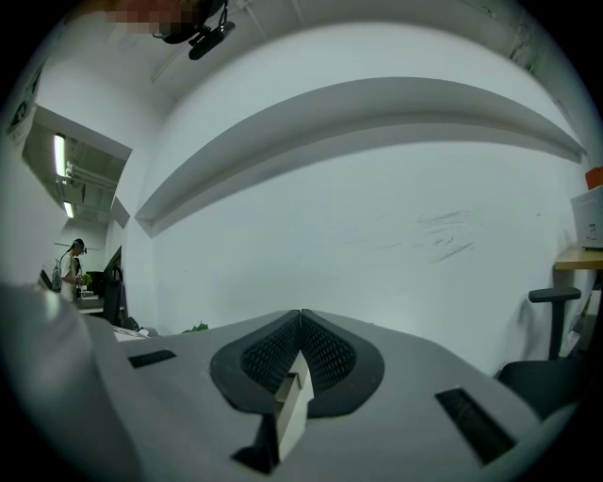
How far is pixel 430,233 from where the picture was taken (centimeters)? Tell me briefly.

It's roughly 31.2 centimeters from the lens.

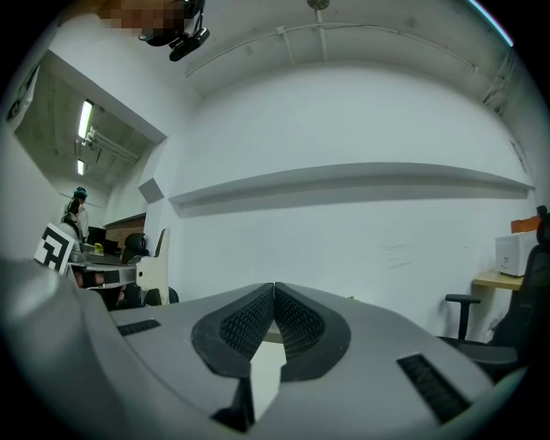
How far is pixel 296,132 from where the picture was taken (centimeters)? Tell me briefly.

It's roughly 68.2 centimeters from the lens.

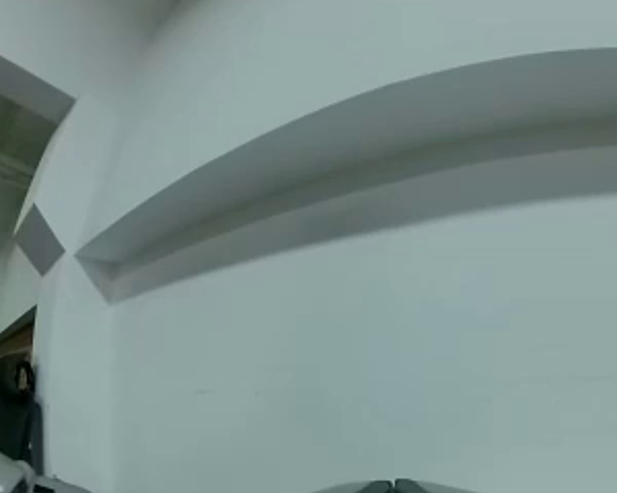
How far is pixel 200,376 from where the picture was taken (centimeters)? Tell me briefly.

It's roughly 68.8 centimeters from the lens.

